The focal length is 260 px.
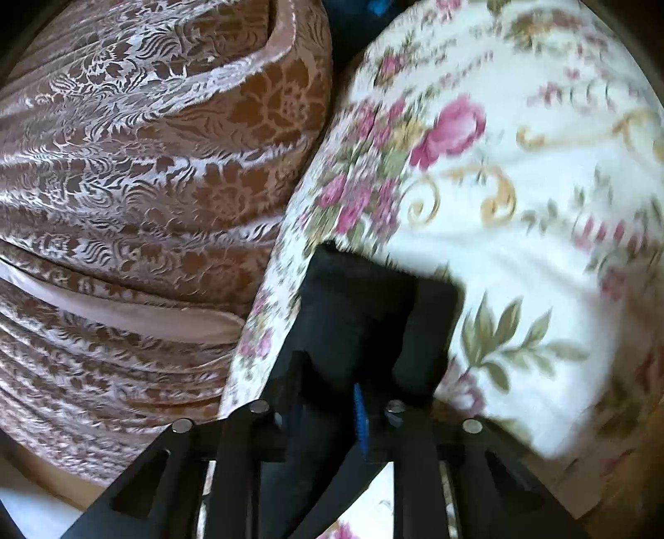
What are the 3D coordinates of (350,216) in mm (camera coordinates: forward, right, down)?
(248, 24, -73)

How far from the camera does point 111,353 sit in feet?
1.554

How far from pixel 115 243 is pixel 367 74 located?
0.610m

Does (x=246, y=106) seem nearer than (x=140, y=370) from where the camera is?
Yes

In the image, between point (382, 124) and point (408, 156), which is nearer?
point (408, 156)

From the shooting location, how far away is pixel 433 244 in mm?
121

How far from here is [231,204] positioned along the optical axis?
0.517m

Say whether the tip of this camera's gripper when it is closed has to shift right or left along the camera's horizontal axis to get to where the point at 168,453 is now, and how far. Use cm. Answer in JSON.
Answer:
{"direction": "left", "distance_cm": 4.8}

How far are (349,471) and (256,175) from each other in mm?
510

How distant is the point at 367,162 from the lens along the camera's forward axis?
24.9cm

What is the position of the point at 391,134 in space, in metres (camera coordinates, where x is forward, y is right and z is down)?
(0.210, 0.063, -0.150)

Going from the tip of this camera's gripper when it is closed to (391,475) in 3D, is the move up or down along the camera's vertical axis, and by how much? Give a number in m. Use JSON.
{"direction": "down", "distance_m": 0.050}

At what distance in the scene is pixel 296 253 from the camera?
381mm

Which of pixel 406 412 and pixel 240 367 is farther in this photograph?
pixel 240 367

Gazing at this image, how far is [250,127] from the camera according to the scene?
0.377m

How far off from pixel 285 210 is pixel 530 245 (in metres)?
0.542

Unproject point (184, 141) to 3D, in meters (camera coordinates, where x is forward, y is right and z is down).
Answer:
(0.359, -0.262, -0.272)

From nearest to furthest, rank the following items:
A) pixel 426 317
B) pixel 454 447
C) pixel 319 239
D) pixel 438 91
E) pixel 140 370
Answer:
pixel 454 447
pixel 426 317
pixel 438 91
pixel 319 239
pixel 140 370

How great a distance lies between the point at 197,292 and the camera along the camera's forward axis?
559 millimetres

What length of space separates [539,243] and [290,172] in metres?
0.513

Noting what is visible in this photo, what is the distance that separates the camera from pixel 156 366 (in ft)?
1.771

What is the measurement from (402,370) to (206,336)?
22.62 inches

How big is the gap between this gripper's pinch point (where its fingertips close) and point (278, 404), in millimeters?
54

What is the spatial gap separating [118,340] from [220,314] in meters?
0.338

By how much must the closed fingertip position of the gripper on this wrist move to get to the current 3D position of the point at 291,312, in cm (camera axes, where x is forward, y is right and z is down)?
(20.8, -4.8, -0.6)

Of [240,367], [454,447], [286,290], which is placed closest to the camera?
[454,447]

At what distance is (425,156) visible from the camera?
14.8cm
